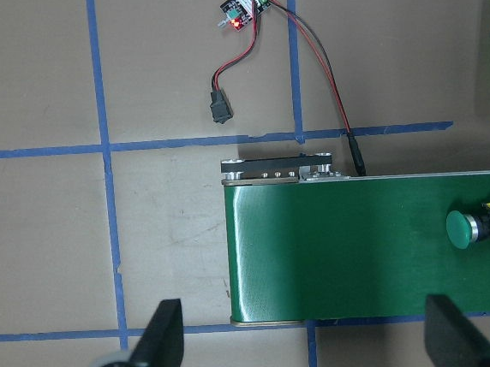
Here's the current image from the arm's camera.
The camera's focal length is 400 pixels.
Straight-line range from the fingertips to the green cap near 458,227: 11.8 in.
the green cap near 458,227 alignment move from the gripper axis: 6.9 in to the right and 1.4 in down.
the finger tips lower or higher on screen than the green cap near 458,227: Lower.
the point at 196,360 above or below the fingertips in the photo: Below.
